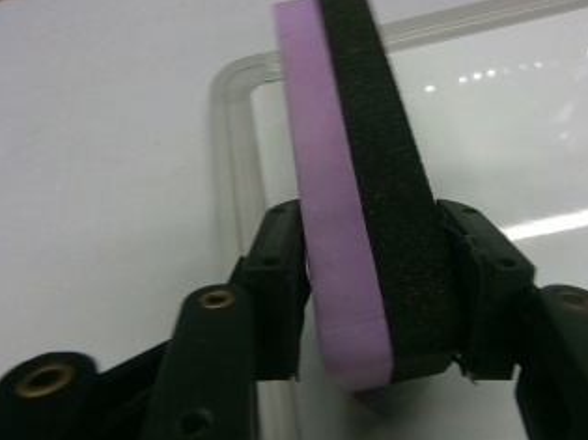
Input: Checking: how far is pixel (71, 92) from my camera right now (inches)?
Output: 8.5
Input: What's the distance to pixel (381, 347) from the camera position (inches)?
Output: 3.1
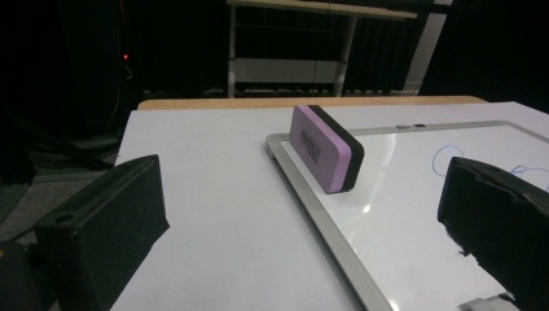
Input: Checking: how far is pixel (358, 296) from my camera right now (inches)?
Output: 7.3
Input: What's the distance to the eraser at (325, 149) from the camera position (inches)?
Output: 10.5
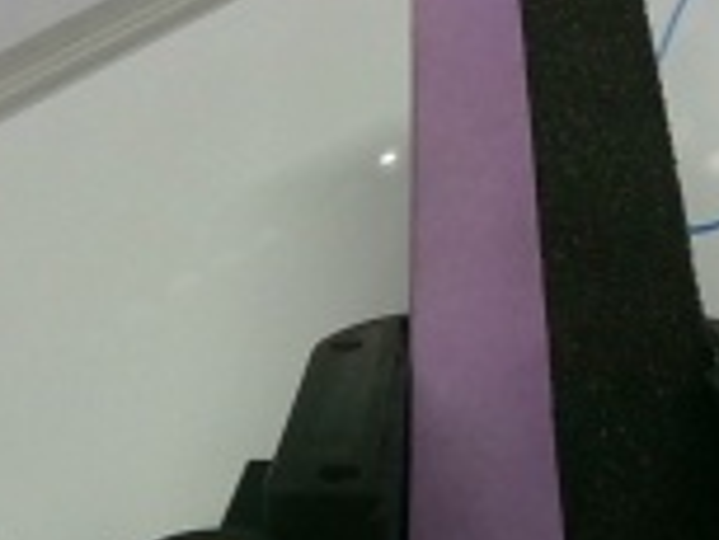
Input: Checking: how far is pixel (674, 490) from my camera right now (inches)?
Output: 3.2
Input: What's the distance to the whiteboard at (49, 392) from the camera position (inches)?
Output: 6.6
